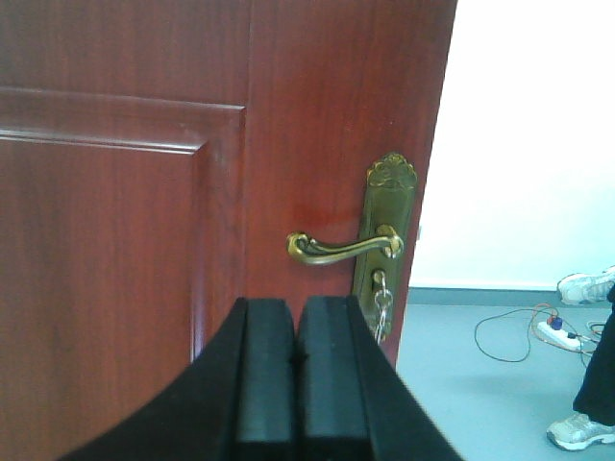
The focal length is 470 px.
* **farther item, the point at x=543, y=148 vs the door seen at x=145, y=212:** the point at x=543, y=148
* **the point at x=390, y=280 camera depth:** 535mm
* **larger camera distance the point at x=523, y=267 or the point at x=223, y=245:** the point at x=523, y=267
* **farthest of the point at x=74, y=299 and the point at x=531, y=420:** the point at x=531, y=420
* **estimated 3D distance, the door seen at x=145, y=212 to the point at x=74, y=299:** 145mm
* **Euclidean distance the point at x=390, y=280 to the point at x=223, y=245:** 192mm
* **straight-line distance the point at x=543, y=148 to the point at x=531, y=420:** 1469mm
